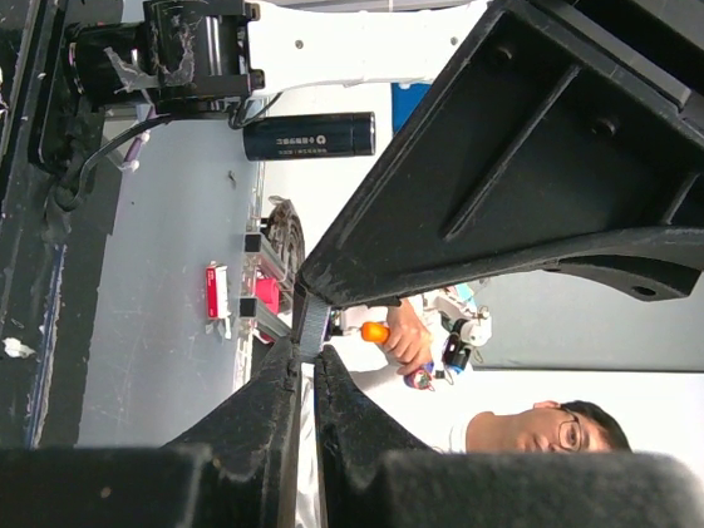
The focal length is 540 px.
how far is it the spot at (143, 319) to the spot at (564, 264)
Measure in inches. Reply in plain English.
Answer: Straight line: 18.1 inches.
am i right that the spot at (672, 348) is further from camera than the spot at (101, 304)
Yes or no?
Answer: Yes.
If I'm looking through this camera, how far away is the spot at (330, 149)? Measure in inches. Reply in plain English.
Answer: 34.2 inches, roughly.
